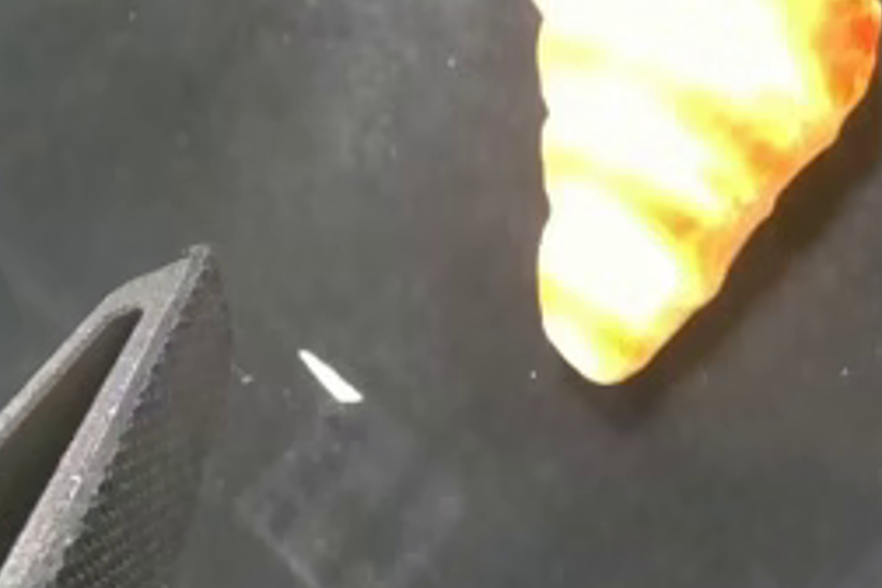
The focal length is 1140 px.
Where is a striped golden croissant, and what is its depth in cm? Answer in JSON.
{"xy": [708, 5], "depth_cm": 25.1}
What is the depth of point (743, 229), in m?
0.267
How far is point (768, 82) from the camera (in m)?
0.252
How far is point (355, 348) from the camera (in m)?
0.306
